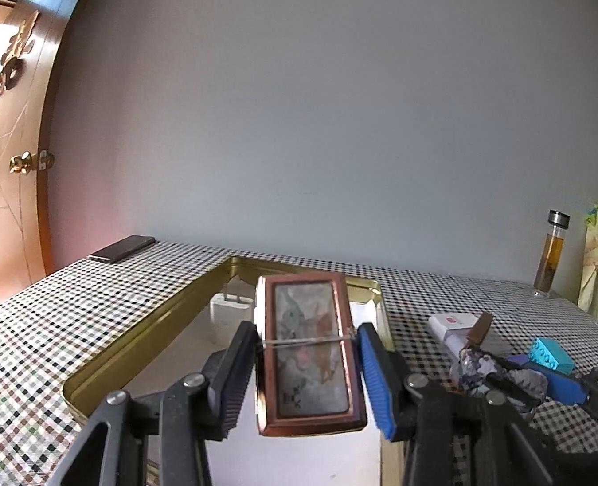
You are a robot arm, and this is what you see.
Looking through the camera, the gold tin tray at (146, 330) is about 0.186 meters away.
The distance from the camera to the white charger plug at (228, 315) exceeds that to the copper-framed flat case at (307, 352) by 0.124 meters.
Between the surface at (381, 224) and the surface at (346, 360), the greater distance from the camera belongs to the surface at (381, 224).
The surface at (381, 224) lies at a distance from the gold tin tray at (146, 330) of about 0.477 meters.
The dark phone at (123, 248) is at a depth of 0.460 meters.
The estimated depth of the surface at (103, 288) from the camera is 0.312 meters.
